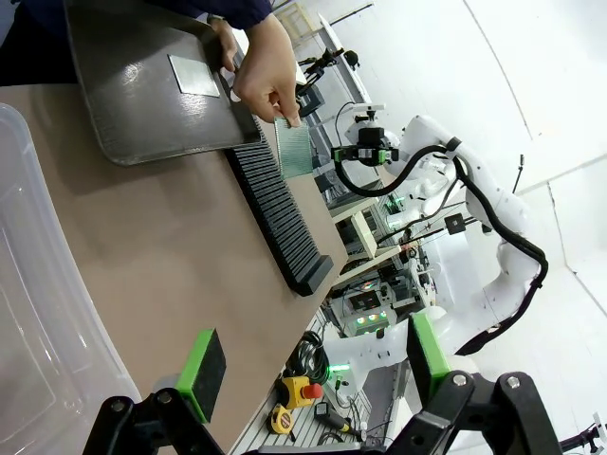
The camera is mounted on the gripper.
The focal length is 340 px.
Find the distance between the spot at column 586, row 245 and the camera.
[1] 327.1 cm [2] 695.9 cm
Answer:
1
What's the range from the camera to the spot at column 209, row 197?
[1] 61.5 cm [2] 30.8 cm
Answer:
1
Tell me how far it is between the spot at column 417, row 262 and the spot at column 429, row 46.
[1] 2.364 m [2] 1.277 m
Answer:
1
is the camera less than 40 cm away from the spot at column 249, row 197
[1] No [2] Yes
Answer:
1
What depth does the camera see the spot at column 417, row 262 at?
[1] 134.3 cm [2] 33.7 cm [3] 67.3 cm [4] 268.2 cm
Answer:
4
